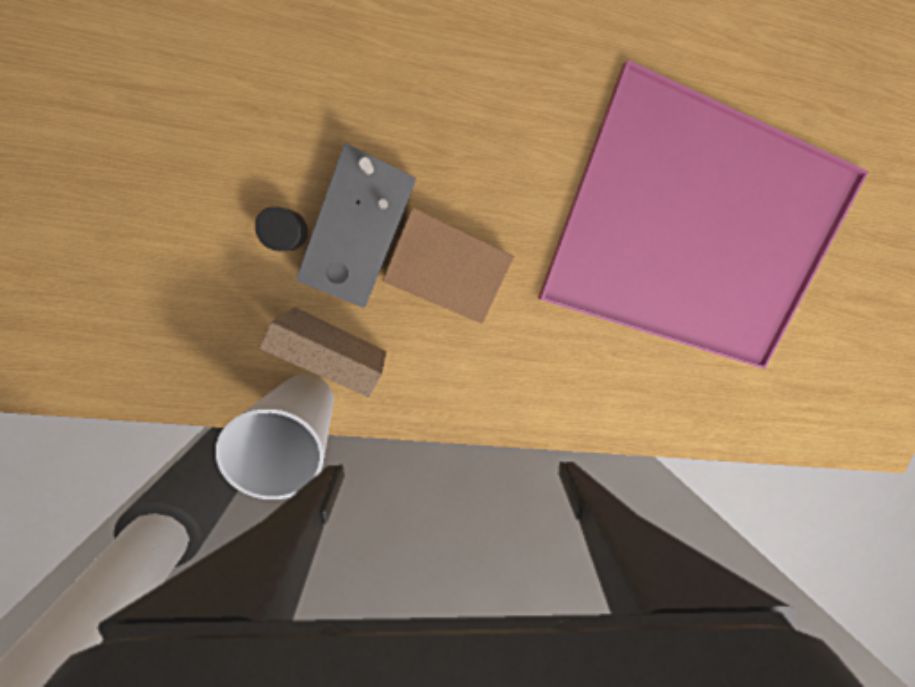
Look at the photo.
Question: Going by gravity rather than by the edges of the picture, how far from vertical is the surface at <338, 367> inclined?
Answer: roughly 89°

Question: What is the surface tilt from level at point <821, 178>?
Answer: roughly 0°

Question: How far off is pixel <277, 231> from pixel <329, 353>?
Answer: roughly 121 millimetres

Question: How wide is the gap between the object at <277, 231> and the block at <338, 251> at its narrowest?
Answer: roughly 9 millimetres

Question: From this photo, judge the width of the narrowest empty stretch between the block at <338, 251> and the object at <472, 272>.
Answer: roughly 6 millimetres

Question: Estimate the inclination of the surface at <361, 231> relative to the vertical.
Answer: roughly 90°

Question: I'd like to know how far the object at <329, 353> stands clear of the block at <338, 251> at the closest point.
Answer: roughly 32 millimetres

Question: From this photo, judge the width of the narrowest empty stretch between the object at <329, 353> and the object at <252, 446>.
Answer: roughly 26 millimetres

